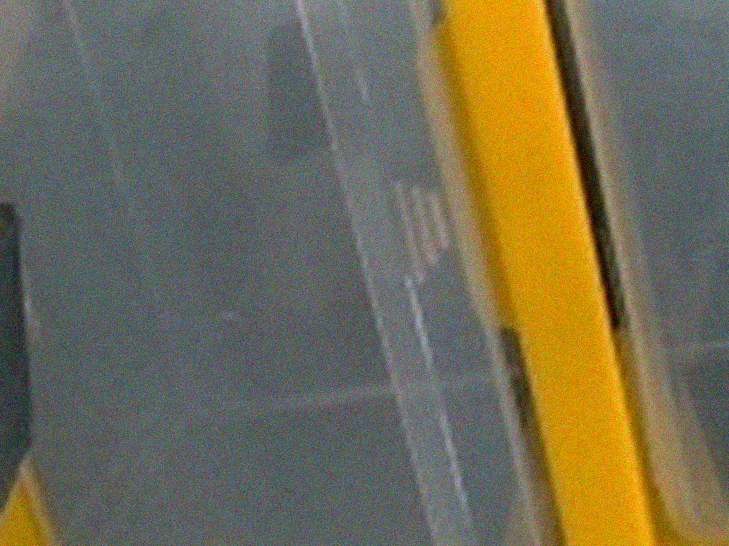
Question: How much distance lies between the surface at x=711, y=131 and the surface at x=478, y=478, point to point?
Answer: 54 mm

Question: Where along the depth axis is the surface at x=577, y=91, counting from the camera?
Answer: 138 mm

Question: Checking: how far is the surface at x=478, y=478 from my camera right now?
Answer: 145 mm

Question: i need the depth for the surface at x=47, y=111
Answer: 148 mm

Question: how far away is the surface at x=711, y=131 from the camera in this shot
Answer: 138 mm

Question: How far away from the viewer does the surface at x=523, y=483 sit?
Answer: 147 mm

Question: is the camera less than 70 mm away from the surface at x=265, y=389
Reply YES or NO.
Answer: NO

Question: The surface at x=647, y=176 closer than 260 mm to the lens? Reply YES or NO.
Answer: YES

